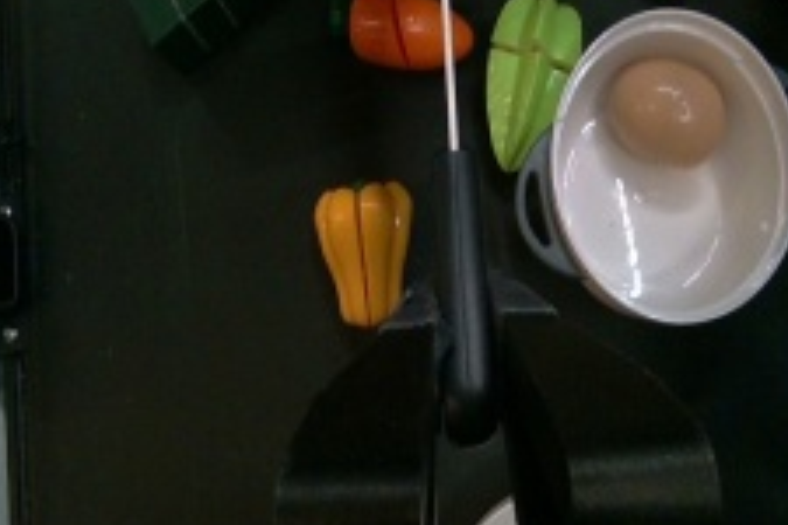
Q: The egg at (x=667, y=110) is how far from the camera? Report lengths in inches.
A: about 10.9 in
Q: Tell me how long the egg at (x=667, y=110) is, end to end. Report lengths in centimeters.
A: about 5.6 cm
